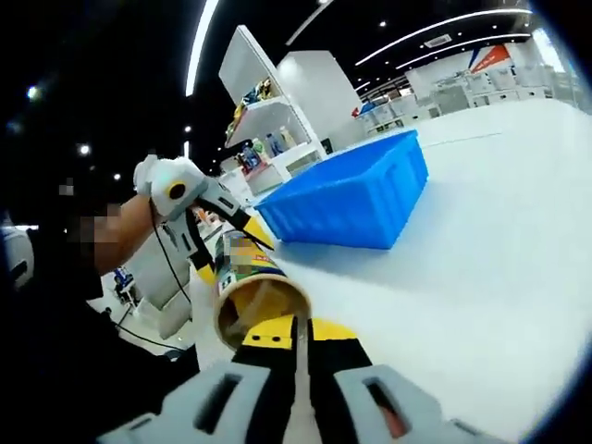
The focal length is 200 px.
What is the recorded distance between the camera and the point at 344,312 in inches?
5.40

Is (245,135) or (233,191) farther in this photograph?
(245,135)

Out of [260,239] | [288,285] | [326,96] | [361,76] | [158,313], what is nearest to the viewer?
[288,285]

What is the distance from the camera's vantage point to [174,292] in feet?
3.942

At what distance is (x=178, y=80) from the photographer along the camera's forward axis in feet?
6.006

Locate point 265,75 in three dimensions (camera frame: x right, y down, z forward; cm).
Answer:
(-28.8, -105.9, 108.6)

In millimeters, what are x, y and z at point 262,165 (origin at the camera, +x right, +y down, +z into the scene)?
(-267, -351, 1132)

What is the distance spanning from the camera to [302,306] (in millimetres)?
110

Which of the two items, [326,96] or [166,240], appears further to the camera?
[326,96]

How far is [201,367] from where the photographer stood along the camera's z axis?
138mm

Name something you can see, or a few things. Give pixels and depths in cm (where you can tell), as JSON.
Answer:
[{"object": "white table", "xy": [482, 277]}, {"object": "blue box", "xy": [356, 199], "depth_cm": 16.4}]

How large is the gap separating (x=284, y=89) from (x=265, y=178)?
658 mm

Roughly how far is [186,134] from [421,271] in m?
5.049

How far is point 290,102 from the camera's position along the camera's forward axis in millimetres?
1138

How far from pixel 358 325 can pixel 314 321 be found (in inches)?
1.66

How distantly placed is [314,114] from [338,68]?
52.57 inches

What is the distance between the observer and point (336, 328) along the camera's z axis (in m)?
0.089

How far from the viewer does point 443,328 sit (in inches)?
3.12
